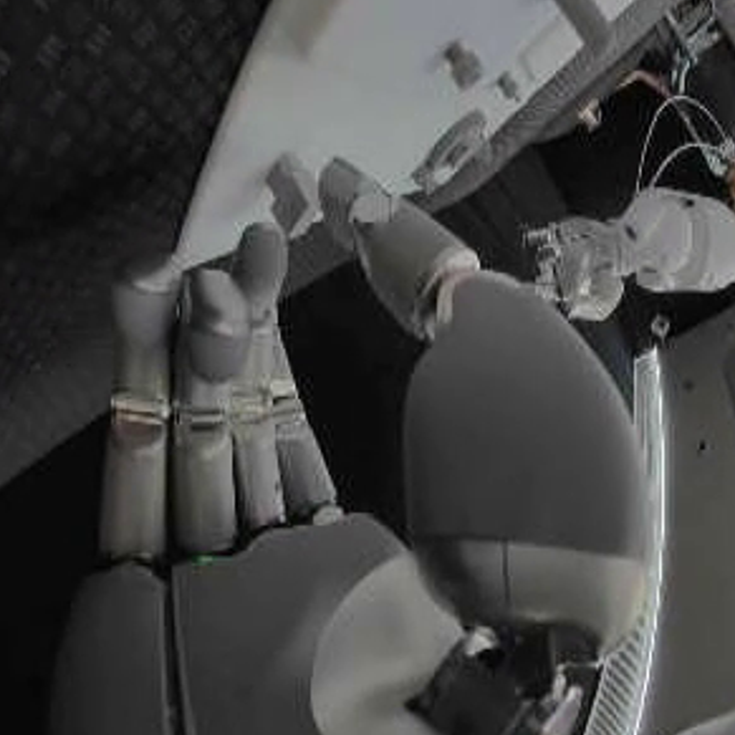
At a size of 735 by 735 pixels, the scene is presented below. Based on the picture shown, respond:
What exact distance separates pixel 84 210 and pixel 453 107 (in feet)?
0.72

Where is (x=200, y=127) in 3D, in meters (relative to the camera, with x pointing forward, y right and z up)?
(0.097, -0.058, 0.066)

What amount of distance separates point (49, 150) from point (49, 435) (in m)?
0.23

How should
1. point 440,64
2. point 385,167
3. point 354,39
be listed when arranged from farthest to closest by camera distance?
point 385,167 > point 440,64 > point 354,39

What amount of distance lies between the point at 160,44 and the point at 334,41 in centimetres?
5.0

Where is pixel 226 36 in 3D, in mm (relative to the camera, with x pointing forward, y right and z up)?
(74, -40, 76)

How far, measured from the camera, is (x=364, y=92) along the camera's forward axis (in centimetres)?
12.9

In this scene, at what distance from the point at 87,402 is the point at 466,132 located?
344mm

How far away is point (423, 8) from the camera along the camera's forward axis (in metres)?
0.09

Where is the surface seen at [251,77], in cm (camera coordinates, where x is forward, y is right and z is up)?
(8.4, -3.5, 7.0)

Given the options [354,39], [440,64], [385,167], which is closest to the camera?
[354,39]

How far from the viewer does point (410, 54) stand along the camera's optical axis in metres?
0.11

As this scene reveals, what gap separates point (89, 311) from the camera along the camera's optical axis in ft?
0.43

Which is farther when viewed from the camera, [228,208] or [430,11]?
[228,208]

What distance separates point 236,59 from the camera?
8.4 cm

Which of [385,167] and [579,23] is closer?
[579,23]

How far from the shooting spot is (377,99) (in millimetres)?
139

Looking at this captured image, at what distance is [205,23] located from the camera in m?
0.07

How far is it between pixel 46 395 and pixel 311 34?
0.21 m

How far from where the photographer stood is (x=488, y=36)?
0.13m

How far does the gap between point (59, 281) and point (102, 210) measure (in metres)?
0.04

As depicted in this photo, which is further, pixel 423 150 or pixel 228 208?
pixel 423 150

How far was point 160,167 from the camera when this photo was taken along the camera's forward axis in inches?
3.87
